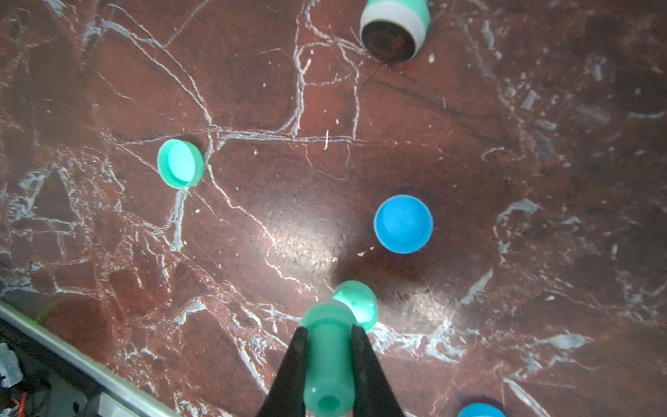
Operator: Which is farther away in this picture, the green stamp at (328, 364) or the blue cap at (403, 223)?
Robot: the blue cap
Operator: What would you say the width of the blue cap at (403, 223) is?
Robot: 2.7 cm
